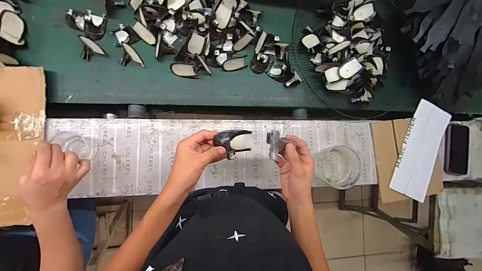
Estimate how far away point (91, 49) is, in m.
0.521
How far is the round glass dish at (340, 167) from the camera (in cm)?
59.6
